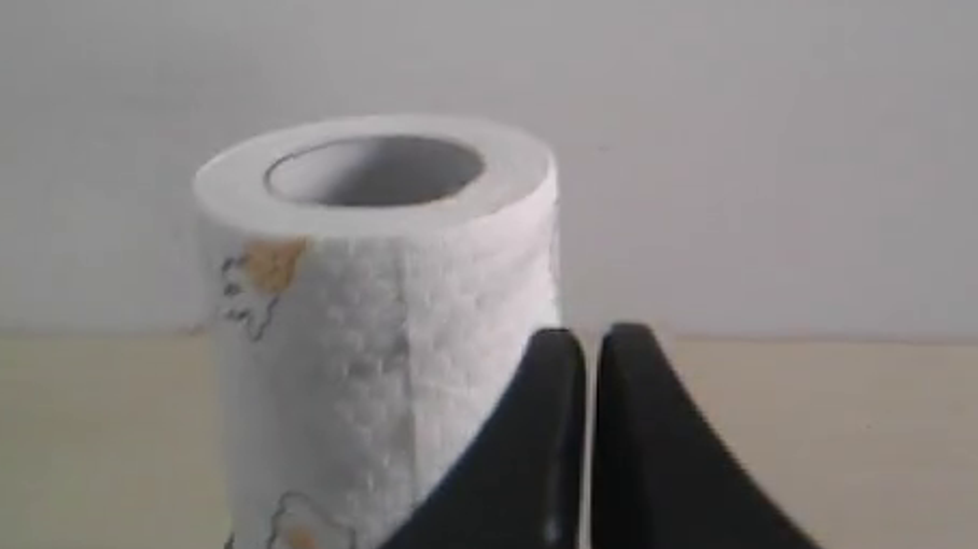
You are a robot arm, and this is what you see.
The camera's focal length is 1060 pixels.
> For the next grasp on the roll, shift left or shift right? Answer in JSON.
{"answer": "left"}
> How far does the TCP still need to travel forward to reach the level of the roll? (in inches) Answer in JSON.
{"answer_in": 3.5}
